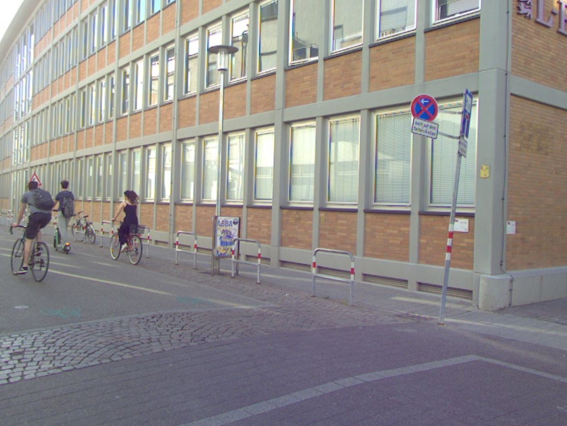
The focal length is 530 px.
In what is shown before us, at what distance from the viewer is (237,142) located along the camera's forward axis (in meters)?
14.5

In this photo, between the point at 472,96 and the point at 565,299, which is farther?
the point at 565,299

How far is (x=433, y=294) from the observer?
9.81m

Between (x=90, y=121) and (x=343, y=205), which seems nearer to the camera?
(x=343, y=205)

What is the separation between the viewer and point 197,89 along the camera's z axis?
15.7 metres

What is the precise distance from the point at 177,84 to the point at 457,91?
965cm

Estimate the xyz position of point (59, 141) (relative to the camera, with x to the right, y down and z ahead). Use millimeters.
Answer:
(-11960, -3649, 26907)

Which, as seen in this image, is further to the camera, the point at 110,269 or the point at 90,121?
the point at 90,121

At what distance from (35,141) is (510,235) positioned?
29386 millimetres

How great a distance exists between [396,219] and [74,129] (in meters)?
18.9

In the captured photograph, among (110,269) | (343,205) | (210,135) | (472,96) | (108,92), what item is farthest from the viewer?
(108,92)

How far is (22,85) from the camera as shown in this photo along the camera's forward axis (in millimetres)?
36376

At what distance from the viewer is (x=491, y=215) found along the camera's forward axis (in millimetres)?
9130

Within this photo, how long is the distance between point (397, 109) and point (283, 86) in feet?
10.5

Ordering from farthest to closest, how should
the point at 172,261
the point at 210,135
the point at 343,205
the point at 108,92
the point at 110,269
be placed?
the point at 108,92 > the point at 210,135 > the point at 172,261 > the point at 343,205 > the point at 110,269

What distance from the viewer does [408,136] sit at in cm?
1048

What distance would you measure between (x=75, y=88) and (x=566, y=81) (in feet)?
69.2

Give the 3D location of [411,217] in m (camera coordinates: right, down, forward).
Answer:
(2.33, 0.07, 10.31)

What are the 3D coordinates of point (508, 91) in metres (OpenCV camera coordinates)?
(3.60, -1.91, 9.18)

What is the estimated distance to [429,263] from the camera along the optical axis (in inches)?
393

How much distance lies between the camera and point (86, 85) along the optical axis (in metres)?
23.4

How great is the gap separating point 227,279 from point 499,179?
16.9 ft

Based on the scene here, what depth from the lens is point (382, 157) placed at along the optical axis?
36.0 ft
